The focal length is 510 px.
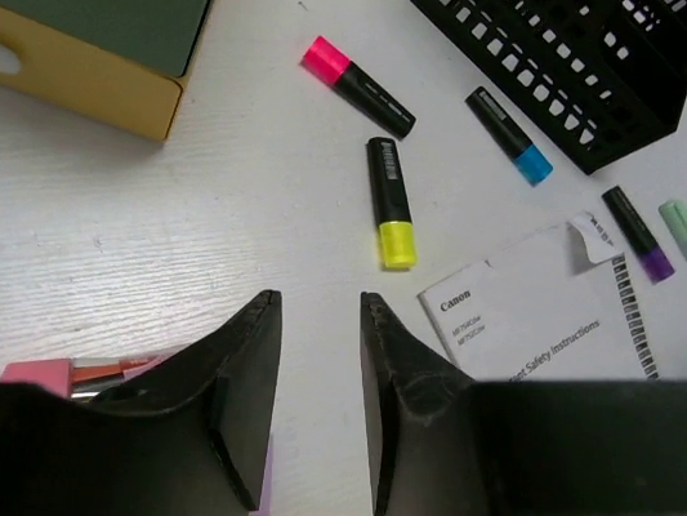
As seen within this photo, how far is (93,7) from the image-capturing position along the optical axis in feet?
0.732

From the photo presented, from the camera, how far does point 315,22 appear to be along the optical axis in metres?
0.418

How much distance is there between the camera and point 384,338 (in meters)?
0.104

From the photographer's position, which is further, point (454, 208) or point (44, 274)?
point (454, 208)

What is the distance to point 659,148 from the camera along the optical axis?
603mm

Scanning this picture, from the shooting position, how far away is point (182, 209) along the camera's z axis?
1.064 ft

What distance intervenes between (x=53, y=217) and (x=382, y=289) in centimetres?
22.0

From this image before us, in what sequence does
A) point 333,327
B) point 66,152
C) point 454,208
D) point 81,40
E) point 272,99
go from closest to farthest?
point 81,40
point 66,152
point 333,327
point 272,99
point 454,208

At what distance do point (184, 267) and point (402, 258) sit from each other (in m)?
0.154

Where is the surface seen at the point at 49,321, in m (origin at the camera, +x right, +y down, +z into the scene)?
(-0.161, 0.035, 0.274)

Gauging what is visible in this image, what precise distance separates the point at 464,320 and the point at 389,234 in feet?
0.294

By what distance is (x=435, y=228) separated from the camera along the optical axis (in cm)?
41.4

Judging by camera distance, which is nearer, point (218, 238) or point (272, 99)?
point (218, 238)

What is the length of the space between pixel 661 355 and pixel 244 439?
525 mm

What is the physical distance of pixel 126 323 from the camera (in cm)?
29.1

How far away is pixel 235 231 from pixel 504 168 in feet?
0.883

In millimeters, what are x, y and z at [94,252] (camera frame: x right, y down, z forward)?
(-146, -3, 294)

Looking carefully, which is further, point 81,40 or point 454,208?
point 454,208

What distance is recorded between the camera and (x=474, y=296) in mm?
399

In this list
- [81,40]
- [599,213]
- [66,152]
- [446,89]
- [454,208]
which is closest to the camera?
[81,40]

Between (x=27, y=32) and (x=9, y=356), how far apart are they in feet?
0.543

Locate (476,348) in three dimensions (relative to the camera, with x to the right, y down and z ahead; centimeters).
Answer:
(10.2, 7.0, 39.1)

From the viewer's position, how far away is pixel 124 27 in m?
0.233
